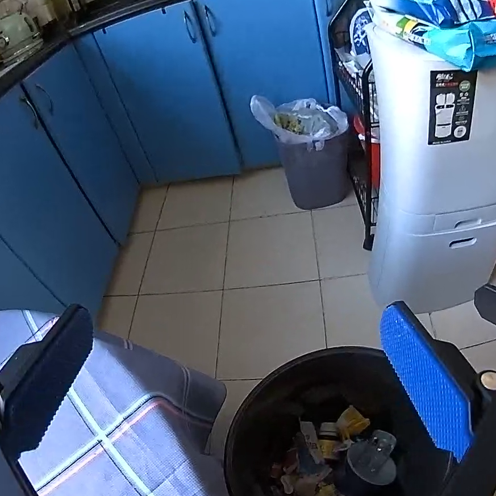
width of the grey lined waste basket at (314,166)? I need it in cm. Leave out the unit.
20.4
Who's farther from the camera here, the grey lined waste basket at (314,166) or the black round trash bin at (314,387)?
grey lined waste basket
